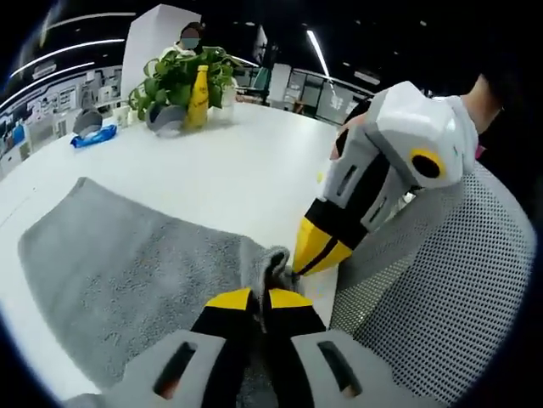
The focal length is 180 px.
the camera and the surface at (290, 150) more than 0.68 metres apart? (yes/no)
no

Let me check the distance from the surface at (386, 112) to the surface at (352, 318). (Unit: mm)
164 millimetres

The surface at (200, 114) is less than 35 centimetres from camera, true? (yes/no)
no

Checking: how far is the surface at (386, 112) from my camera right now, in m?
0.074 metres

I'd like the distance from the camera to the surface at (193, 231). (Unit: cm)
17.1 centimetres

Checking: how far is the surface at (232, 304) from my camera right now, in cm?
8.5 centimetres

